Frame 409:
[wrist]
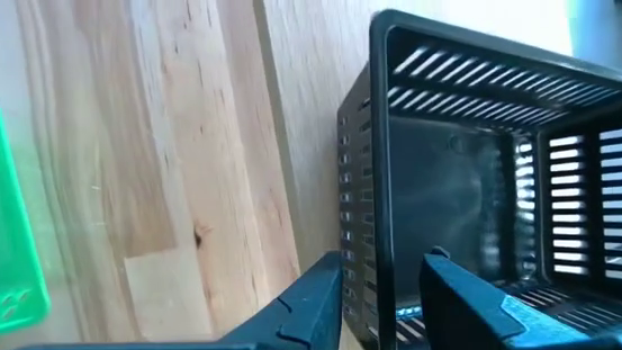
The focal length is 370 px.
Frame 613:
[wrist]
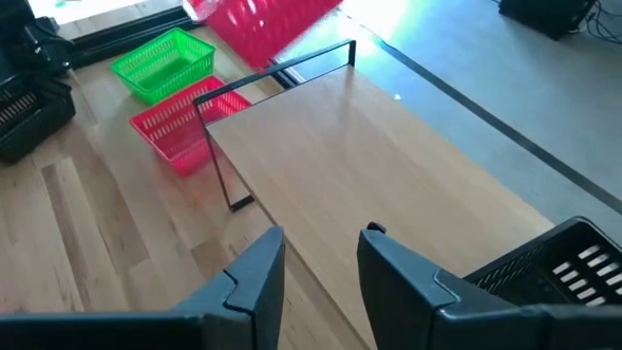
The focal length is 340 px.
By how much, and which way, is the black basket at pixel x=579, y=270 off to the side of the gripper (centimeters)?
19.1 cm right

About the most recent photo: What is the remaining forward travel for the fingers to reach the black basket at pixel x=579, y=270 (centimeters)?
About 10.4 cm

